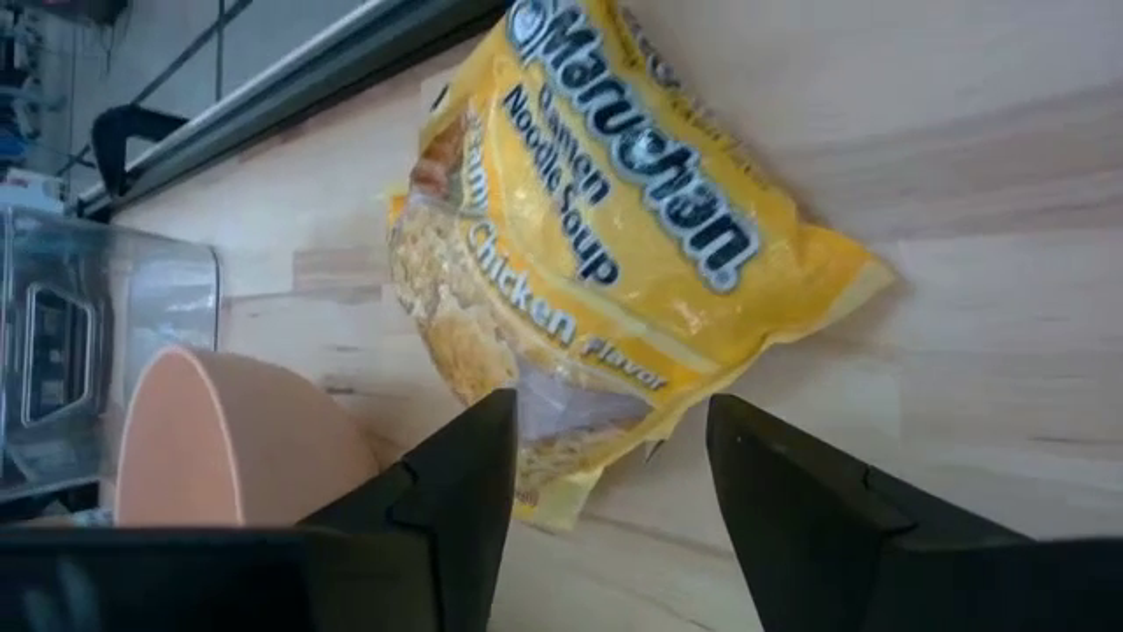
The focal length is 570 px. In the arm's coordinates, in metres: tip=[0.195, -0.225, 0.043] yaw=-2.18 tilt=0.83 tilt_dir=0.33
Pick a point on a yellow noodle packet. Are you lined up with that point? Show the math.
Yellow noodle packet: pixel (609, 262)
Going straight down, the gripper lands at: (739, 402)
Error right in the picture ≈ -0.011 m
Error up in the picture ≈ 0.033 m
Picture right, in the arm's axes = (cos(yaw), sin(yaw)) = (cos(-2.18), sin(-2.18)) = (-0.572, -0.820)
Picture up, in the arm's axes = (-sin(yaw), cos(yaw)) = (0.820, -0.572)
Move = error right · picture right + error up · picture up = -0.011 · (-0.572, -0.820) + 0.033 · (0.820, -0.572) = (0.033, -0.010) m
Goal = tip + move = (0.195, -0.225) + (0.033, -0.010) = (0.228, -0.235) m
Distance to move = √(0.033² + (-0.010)²) = 0.034 m
Lined up (within 0.02 m)? 0.034 ≥ 0.02, so no
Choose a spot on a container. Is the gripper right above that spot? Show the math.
Container: pixel (111, 288)
Going straight down, the gripper lands at: (739, 402)
Error right in the picture ≈ -0.362 m
Error up in the picture ≈ 0.054 m
Picture right, in the arm's axes = (cos(yaw), sin(yaw)) = (cos(-2.18), sin(-2.18)) = (-0.572, -0.820)
Picture up, in the arm's axes = (-sin(yaw), cos(yaw)) = (0.820, -0.572)
Move = error right · picture right + error up · picture up = -0.362 · (-0.572, -0.820) + 0.054 · (0.820, -0.572) = (0.251, 0.266) m
Goal = tip + move = (0.195, -0.225) + (0.251, 0.266) = (0.446, 0.041) m
Distance to move = √(0.251² + 0.266²) = 0.366 m
Lined up (within 0.02 m)? 0.366 ≥ 0.02, so no
